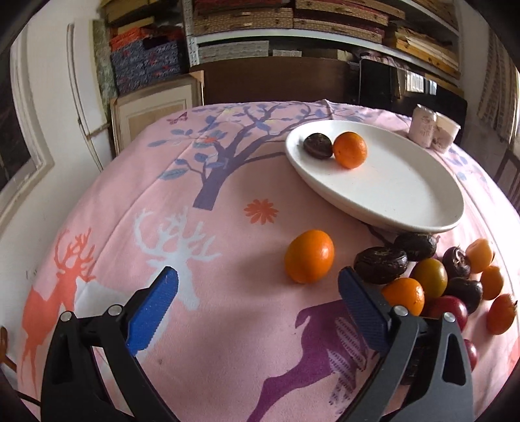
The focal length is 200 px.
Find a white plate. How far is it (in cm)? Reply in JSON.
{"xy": [401, 189], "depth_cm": 20.7}
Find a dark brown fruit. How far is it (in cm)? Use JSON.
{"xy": [317, 144], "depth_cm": 24.2}
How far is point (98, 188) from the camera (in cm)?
23.4
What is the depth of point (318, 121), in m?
0.287
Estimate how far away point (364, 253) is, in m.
0.128
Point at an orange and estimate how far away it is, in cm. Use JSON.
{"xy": [309, 255], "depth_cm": 12.4}
